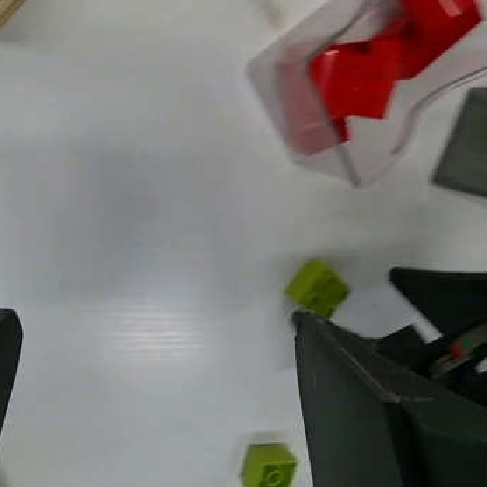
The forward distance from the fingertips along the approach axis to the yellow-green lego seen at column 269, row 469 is 5.8 centimeters.
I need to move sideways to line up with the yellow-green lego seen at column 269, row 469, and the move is 7.8 centimeters right.
